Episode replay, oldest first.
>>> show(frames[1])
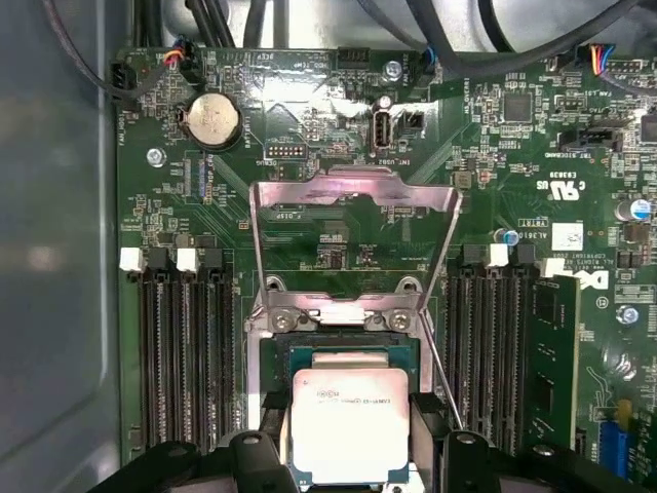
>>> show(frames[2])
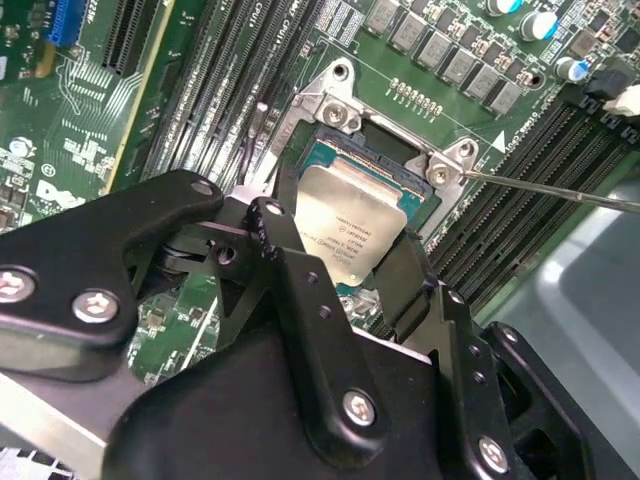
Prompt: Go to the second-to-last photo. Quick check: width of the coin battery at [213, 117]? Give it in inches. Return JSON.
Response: {"answer_in": 0.8}

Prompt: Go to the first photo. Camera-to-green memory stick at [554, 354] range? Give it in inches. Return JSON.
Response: {"answer_in": 5.9}

